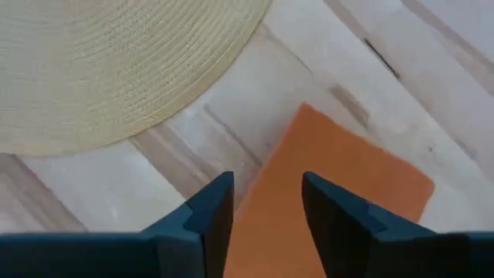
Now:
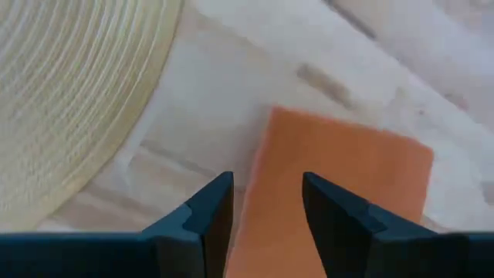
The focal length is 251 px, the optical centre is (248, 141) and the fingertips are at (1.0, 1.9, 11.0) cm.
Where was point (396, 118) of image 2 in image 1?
[406, 148]
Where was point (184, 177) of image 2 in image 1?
[225, 141]
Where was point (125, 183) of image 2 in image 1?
[185, 130]
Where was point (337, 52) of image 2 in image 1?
[365, 81]
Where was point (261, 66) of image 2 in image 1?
[303, 78]
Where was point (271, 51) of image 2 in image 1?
[313, 69]
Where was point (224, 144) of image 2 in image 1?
[259, 125]
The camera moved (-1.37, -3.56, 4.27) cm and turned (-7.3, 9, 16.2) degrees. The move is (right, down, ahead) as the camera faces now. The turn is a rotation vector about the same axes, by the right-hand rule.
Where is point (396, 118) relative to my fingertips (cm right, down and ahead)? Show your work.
Same point in image 1: (406, 148)
Lens distortion: small
Without the rotation = (406, 148) rotated by (7.3, -9, -16.2) degrees = (350, 81)
Shift in x = 350 − 396 = -46 px
Pixels from centre = 350 − 248 = 102 px
Depth = (focal length × move right − pixels from centre × move ahead) / shift = (251 × (-1.37) − 102 × 4.27) / (-46) = (-343.87 − 435.54) / (-46) = -779.41 / (-46) = 16.9 cm
Right of the camera = (x − centre x) × depth / focal length = (396 − 248) × 16.9 / 251 = 10.0 cm
Down from the camera = (y − centre y) × depth / focal length = (118 − 141) × 16.9 / 251 = -1.5 cm
From the fingertips = (right, down, depth) − fingertips = (10.0, -1.5, 16.9) − (1.0, 1.9, 11.0) = (9.0, -3.4, 5.9) cm
Between the fingers? no
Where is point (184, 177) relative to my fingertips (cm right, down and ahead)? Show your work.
Same point in image 1: (225, 141)
Lens distortion: small
Without the rotation = (225, 141) rotated by (7.3, -9, -16.2) degrees = (181, 121)
Shift in y = 121 − 177 = -56 px
Pixels from centre = 121 − 141 = -20 px
Depth = (focal length × move down − pixels from centre × move ahead) / shift = (251 × (-3.56) − (-20) × 4.27) / (-56) = (-893.56 − (-85.4)) / (-56) = -808.16 / (-56) = 14.4 cm
Right of the camera = (x − centre x) × depth / focal length = (184 − 248) × 14.4 / 251 = -3.7 cm
Down from the camera = (y − centre y) × depth / focal length = (177 − 141) × 14.4 / 251 = 2.1 cm
From the fingertips = (right, down, depth) − fingertips = (-3.7, 2.1, 14.4) − (1.0, 1.9, 11.0) = (-4.7, 0.2, 3.4) cm
Between the fingers? no
